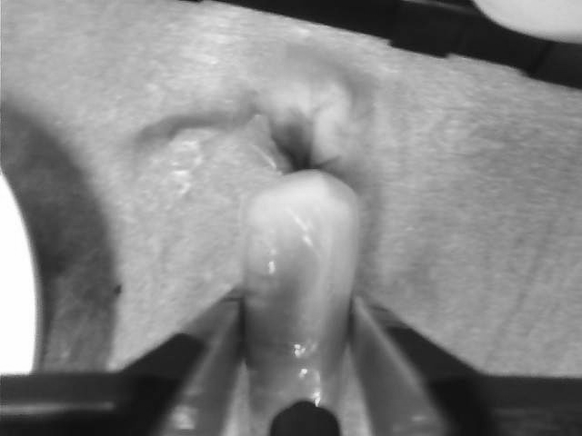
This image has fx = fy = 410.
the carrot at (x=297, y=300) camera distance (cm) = 11.4
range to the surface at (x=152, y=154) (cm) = 16.4
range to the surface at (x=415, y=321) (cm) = 14.5
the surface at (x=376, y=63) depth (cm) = 16.7
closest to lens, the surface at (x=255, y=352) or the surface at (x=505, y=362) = surface at (x=255, y=352)
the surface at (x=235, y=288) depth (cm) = 14.0
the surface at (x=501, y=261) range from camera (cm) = 14.8
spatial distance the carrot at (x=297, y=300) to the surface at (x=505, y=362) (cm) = 8.0
